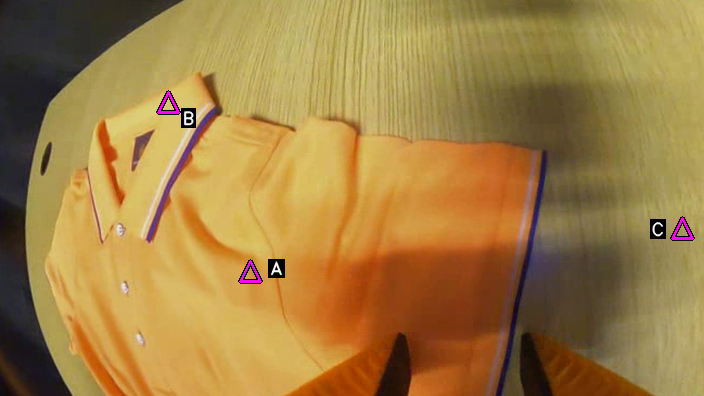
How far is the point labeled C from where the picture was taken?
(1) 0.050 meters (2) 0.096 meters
2

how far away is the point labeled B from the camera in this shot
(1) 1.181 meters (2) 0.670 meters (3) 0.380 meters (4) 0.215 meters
4

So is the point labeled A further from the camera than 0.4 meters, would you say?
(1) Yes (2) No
2

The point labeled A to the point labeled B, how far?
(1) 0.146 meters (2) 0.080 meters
1

